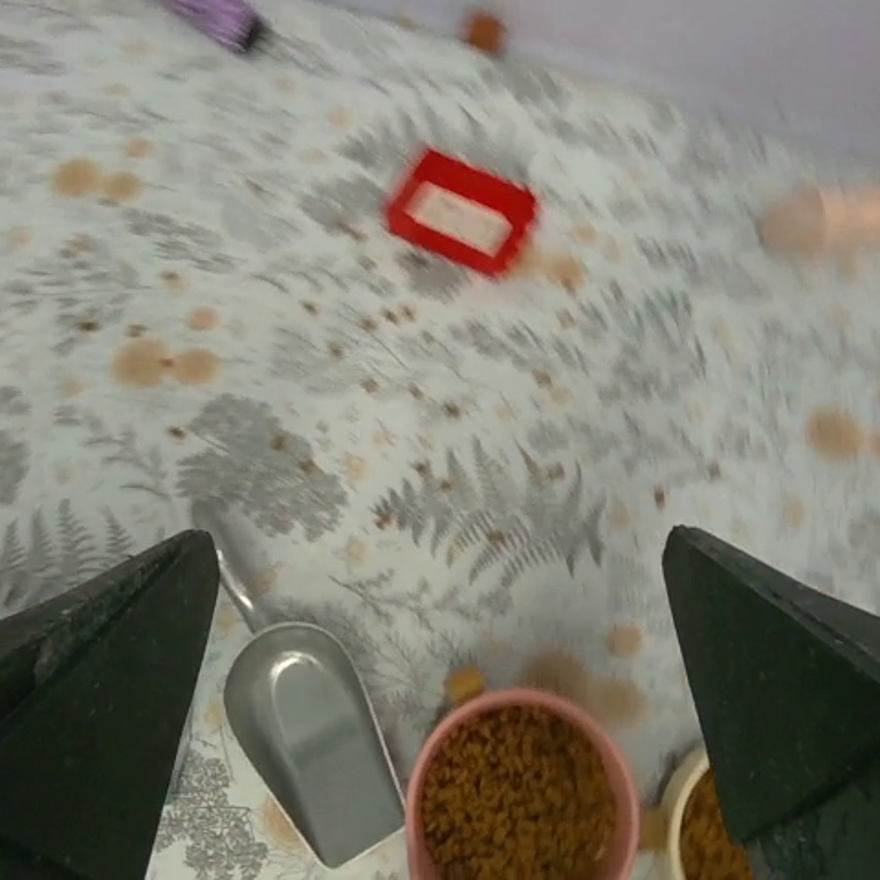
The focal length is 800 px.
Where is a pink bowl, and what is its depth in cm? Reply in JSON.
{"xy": [627, 798], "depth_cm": 42.7}
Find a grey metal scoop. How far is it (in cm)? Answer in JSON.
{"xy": [297, 704], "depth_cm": 49.8}
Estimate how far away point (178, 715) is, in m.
0.13
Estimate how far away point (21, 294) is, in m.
0.60
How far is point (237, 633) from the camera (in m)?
0.51
